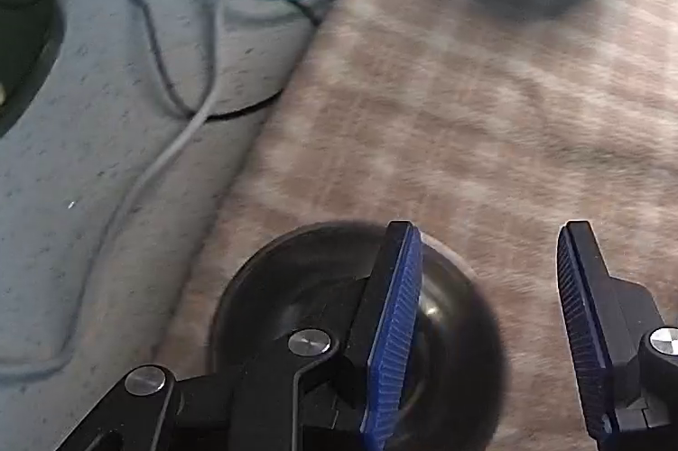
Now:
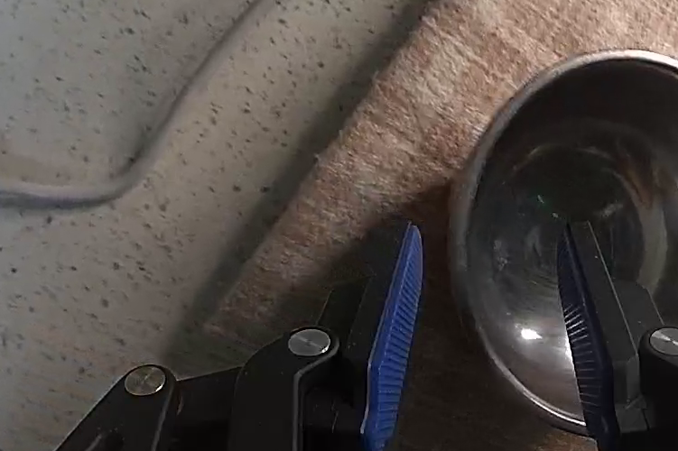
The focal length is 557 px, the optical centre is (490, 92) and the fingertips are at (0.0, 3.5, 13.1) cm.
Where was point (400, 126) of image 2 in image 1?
[215, 294]
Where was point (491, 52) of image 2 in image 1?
[275, 223]
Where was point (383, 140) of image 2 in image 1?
[206, 307]
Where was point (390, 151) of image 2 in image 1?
[211, 315]
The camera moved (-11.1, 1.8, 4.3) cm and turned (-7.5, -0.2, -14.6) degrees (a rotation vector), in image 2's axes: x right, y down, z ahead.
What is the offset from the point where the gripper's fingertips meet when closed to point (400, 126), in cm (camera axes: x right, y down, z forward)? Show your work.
In image 1: (215, 294)
Lens distortion: too large to triangulate
Depth: about 18.8 cm
Right of the camera = (x - centre x) * depth / focal length = (400 - 490) * 18.8 / 557 = -3.0 cm
Down from the camera = (y - centre y) * depth / focal length = (126 - 92) * 18.8 / 557 = 1.1 cm
From the fingertips = (right, down, depth) - fingertips = (-3.0, 1.1, 18.8) - (0.0, 3.5, 13.1) = (-3.0, -2.4, 5.7) cm
Between the fingers? no
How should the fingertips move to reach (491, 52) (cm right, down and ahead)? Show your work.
In image 1: (275, 223)
Lens distortion: too large to triangulate
Depth: about 20.8 cm
Right of the camera = (x - centre x) * depth / focal length = (491 - 490) * 20.8 / 557 = 0.0 cm
Down from the camera = (y - centre y) * depth / focal length = (52 - 92) * 20.8 / 557 = -1.5 cm
From the fingertips = (right, down, depth) - fingertips = (0.0, -1.5, 20.8) - (0.0, 3.5, 13.1) = (0.0, -5.0, 7.7) cm
Between the fingers? no
